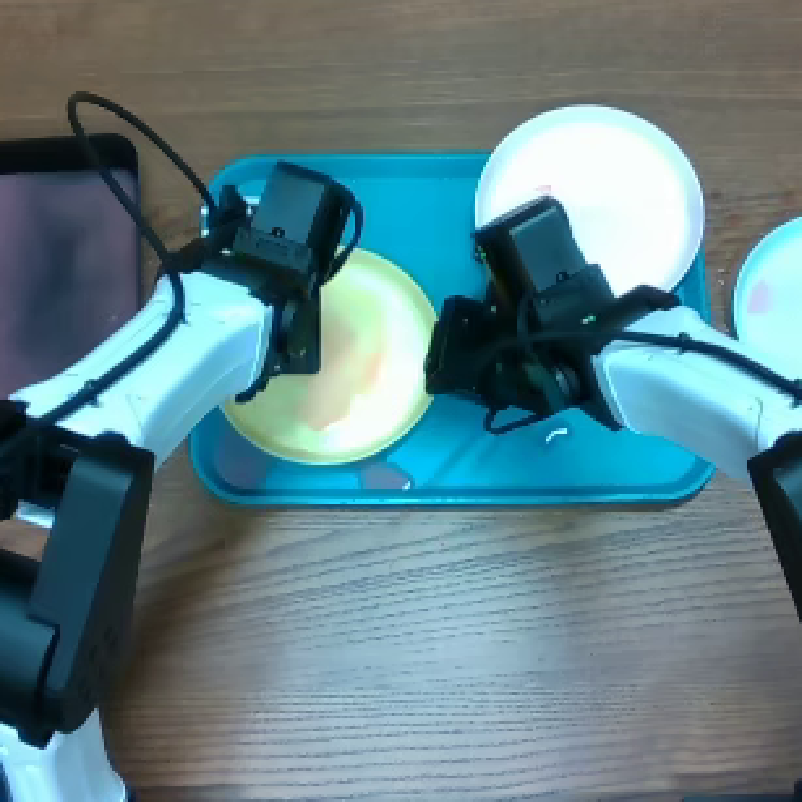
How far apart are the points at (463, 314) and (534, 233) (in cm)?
12.7
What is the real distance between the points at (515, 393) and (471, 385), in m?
0.033
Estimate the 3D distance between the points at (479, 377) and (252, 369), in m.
0.242
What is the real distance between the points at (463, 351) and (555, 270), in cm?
12.7
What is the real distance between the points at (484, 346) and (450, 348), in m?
0.024
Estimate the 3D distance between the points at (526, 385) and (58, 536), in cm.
40.9
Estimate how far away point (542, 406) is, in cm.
87.3
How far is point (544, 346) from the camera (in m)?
0.742
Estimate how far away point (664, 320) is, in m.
0.665
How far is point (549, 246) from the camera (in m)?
0.739
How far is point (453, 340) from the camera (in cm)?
84.3
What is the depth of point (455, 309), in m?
0.846
